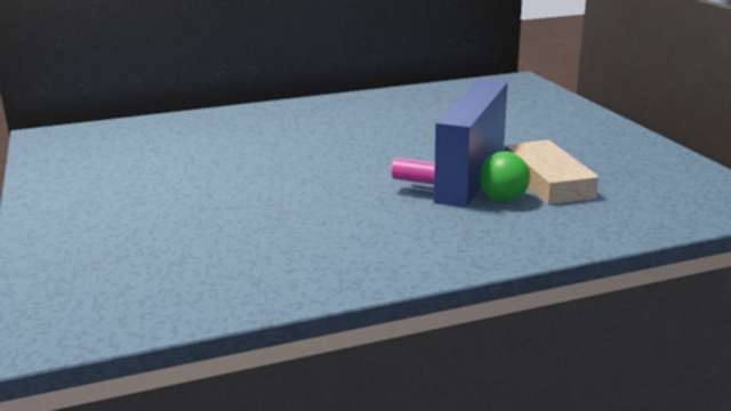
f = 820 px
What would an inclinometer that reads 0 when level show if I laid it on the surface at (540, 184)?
about 89 deg
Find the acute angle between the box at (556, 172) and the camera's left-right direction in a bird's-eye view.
about 75 deg
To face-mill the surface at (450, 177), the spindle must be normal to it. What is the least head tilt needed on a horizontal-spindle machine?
about 0 deg
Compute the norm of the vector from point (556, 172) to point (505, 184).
about 3.5 inches
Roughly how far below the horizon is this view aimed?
about 25 deg
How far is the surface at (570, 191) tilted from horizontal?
about 90 deg
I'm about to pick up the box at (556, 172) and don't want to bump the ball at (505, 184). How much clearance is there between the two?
about 0.6 inches
